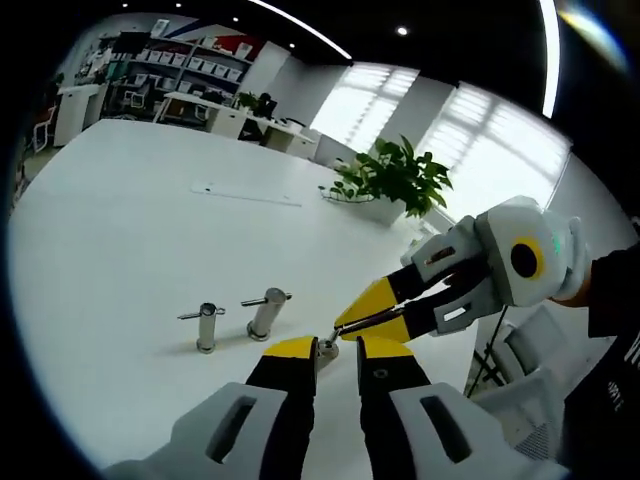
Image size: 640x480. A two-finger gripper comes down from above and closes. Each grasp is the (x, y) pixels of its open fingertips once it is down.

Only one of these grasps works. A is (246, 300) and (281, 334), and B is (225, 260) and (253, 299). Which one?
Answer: A

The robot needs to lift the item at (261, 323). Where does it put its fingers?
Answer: [[247, 293], [288, 336]]

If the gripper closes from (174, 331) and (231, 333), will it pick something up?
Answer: Yes

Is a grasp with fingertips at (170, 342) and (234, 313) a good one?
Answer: No

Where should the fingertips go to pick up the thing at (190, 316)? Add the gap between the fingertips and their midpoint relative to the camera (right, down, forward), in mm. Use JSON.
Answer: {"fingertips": [[204, 301], [210, 360]], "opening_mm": 58, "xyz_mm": [-105, 71, 143]}

